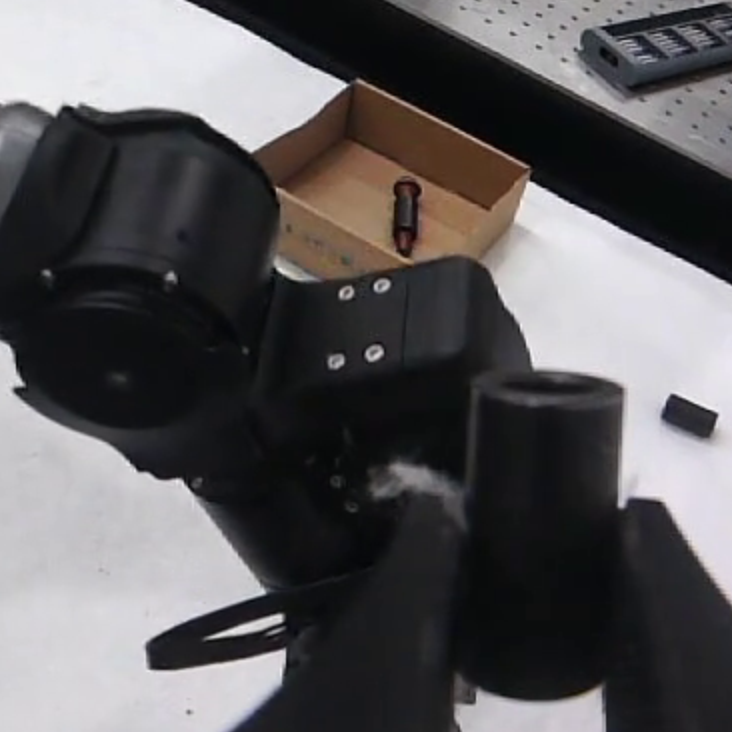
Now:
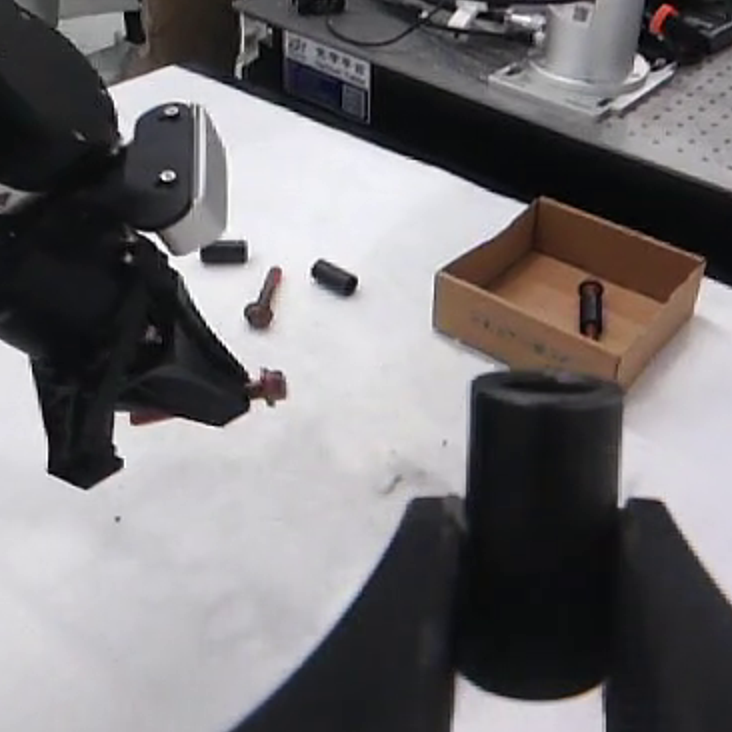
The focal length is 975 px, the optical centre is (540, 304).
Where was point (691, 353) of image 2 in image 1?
[507, 266]
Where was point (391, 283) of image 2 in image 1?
hidden
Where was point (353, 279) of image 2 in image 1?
hidden
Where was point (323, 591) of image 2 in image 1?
[88, 539]
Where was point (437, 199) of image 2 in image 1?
[237, 64]
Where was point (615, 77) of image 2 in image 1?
out of view
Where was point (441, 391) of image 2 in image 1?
hidden
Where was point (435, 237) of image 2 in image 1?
[233, 112]
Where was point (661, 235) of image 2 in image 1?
[485, 125]
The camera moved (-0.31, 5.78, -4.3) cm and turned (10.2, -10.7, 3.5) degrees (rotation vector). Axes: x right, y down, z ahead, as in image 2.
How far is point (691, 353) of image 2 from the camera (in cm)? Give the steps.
In image 1: (507, 266)
Lens distortion: small
Without the rotation = (507, 266) rotated by (-10.2, 10.7, -3.5) degrees = (694, 438)
Parallax in y = 438 - 353 = 85 px
Pixels from centre = 438 - 304 = 134 px
Depth = (focal length * move down - pixels from centre * move ahead) / parallax = (975 * 5.78 - 134 * (-4.3)) / 85 = (5635.5 - (-576.2)) / 85 = 6211.7 / 85 = 73.1 cm
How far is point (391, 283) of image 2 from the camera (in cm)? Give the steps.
In image 1: hidden, so can't triangulate
Depth ~ 76.1 cm
